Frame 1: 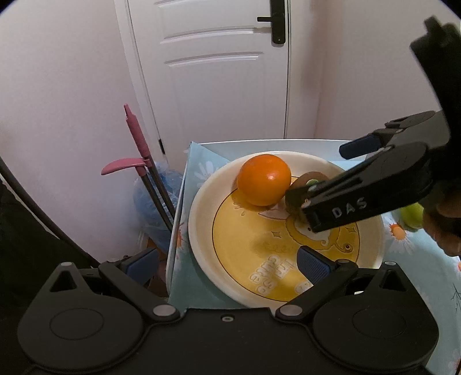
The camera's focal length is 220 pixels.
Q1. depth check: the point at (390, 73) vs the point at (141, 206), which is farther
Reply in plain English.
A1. The point at (141, 206) is more distant.

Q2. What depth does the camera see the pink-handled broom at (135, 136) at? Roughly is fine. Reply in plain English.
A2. About 14 inches.

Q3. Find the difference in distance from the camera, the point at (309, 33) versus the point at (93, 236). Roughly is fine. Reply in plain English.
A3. That's about 4 inches.

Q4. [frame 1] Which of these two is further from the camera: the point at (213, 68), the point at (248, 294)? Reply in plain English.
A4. My answer is the point at (213, 68).

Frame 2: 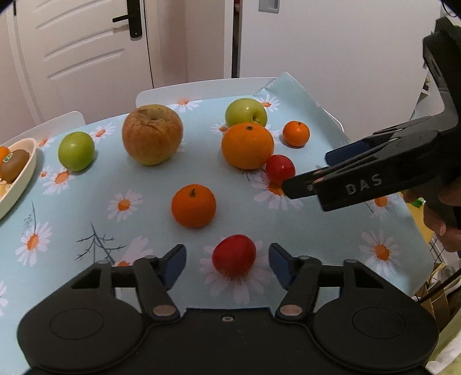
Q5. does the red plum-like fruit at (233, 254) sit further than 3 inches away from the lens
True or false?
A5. True

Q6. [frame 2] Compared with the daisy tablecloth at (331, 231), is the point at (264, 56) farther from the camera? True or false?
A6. True

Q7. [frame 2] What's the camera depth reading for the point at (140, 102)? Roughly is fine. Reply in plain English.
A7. Approximately 13 inches.

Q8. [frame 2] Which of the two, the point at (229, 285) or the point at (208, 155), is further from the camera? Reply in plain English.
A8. The point at (208, 155) is deeper.

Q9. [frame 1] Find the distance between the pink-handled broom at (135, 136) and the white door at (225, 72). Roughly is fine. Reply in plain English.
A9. approx 32 inches

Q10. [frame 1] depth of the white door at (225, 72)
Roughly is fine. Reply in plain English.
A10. It's 38 inches away.

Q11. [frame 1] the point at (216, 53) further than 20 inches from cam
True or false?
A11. True

